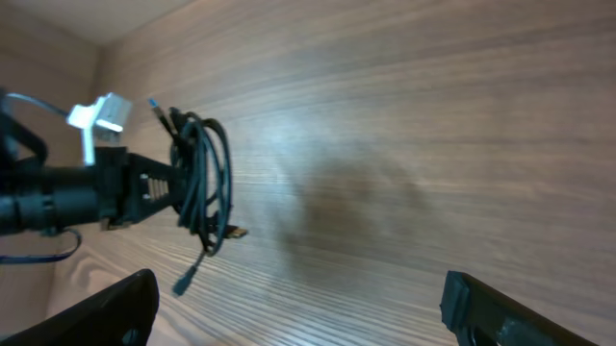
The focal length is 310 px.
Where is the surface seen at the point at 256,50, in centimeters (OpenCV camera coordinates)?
(-8.1, -20.4, 52.0)

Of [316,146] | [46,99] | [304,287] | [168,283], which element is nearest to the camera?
[304,287]

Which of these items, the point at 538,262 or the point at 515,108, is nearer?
the point at 538,262

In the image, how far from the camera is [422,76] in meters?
0.354

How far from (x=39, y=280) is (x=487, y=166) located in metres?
1.036

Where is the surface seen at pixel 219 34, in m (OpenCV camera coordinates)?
(-0.160, -0.261, 0.586)

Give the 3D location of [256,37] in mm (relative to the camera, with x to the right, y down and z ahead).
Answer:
(-82, -227, 525)

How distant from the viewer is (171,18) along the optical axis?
2.299 feet

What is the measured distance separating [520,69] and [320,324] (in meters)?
0.347

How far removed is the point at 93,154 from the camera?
0.277m

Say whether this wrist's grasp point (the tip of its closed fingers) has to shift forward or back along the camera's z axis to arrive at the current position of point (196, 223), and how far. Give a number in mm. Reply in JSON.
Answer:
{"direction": "forward", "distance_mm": 208}

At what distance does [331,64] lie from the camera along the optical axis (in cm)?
42.8

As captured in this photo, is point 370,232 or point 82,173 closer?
point 82,173

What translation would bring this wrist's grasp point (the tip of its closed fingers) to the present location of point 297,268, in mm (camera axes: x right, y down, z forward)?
(-9, 89, 307)

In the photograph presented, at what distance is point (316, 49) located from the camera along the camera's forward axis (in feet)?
1.468

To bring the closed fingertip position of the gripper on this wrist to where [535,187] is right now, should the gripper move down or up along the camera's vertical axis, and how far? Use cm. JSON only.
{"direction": "up", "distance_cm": 2.1}

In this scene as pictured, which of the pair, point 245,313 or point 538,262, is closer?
point 538,262

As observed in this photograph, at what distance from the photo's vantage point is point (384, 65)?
1.255 ft

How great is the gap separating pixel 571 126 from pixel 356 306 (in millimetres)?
271

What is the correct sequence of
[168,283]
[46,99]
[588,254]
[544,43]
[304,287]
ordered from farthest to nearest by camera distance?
[46,99], [168,283], [304,287], [544,43], [588,254]

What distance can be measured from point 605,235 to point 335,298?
0.256 m

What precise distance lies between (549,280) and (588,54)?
0.659 feet

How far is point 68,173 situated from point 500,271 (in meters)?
0.395

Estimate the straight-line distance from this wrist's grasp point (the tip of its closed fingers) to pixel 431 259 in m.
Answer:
0.261

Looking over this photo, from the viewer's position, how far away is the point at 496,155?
0.982ft

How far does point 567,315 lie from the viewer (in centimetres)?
25.2

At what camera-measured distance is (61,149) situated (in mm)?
835
